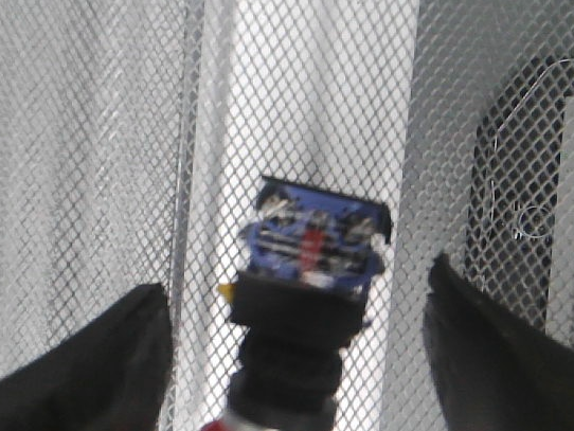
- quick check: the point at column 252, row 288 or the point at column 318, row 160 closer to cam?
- The point at column 252, row 288
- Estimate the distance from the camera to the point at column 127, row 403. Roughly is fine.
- Around 9 cm
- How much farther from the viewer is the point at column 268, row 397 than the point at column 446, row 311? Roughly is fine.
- Around 5 cm
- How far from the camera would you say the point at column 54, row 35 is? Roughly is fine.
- Around 24 cm
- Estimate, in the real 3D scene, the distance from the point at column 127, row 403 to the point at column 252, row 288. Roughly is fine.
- Around 7 cm
